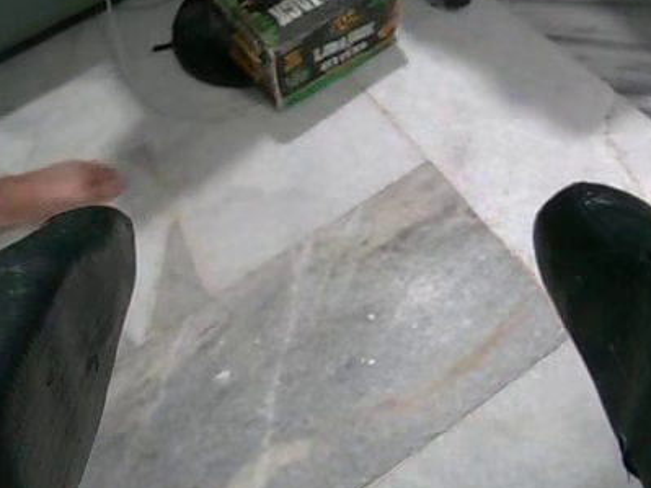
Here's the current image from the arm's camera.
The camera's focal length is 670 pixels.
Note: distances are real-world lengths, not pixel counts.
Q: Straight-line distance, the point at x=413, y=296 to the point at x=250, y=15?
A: 44.1 cm
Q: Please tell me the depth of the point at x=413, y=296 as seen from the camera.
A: 83.4 cm
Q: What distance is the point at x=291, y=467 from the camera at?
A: 76.1 cm
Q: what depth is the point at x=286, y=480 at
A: 75.5 cm
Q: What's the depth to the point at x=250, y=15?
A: 89.9 cm
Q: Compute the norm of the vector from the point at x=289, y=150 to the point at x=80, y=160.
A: 32.8 cm
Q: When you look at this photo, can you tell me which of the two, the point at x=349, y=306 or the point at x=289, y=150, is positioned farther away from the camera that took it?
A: The point at x=289, y=150
